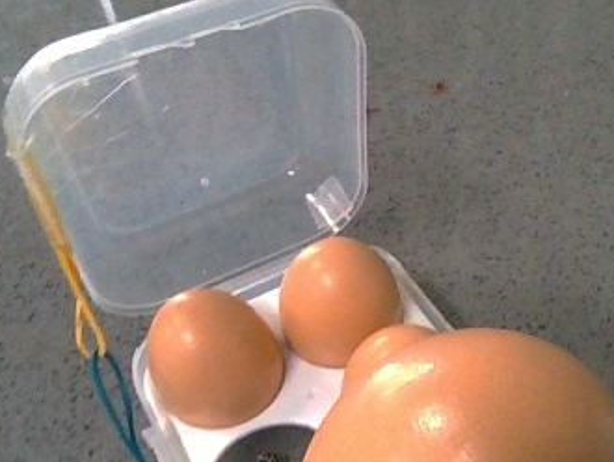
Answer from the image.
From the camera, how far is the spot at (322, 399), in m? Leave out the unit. 0.233
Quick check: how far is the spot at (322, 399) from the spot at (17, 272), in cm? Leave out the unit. 17.2
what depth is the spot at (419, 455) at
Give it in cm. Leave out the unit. 7.7
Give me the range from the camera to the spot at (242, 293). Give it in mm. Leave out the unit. 261
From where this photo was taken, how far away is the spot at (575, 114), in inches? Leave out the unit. 15.1
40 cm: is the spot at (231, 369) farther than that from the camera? no
